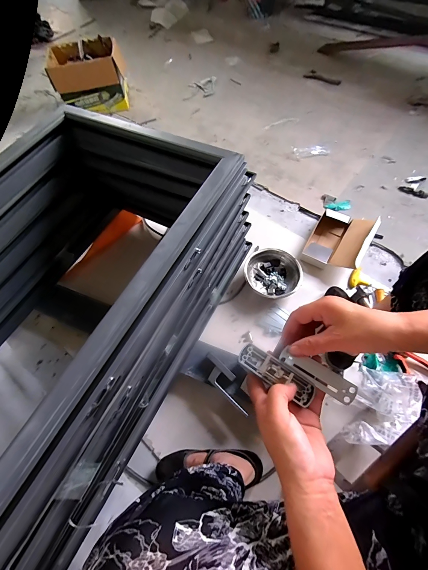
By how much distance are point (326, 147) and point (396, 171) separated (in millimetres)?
321

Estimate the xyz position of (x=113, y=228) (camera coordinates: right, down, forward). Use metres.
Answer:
(-0.390, -0.219, 1.018)

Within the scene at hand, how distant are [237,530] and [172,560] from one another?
72 mm

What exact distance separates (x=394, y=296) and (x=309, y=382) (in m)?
0.367

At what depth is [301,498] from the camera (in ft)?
0.791

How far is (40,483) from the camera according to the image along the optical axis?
0.342m

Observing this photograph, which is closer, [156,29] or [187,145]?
[187,145]

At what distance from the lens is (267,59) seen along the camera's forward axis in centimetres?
185.5

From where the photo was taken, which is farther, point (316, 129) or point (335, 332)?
point (316, 129)

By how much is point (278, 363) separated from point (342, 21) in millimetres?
2495

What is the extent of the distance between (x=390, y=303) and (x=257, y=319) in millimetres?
379

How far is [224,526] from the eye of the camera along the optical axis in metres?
0.267

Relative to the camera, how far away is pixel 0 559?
32.3 centimetres

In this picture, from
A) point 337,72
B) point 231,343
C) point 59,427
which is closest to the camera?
point 59,427

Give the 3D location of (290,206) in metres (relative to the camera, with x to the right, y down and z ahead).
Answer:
(0.313, -0.321, 1.076)

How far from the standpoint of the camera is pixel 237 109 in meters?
1.369

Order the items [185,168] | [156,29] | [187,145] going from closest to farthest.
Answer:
1. [187,145]
2. [185,168]
3. [156,29]

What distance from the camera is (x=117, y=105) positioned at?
1.449 m

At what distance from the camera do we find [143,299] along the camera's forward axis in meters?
0.432

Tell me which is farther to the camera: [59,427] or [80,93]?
[80,93]

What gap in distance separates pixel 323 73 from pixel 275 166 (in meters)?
0.906

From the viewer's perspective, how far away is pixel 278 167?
3.823 ft

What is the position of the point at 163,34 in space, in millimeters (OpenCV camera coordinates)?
(-359, -1768, 1854)
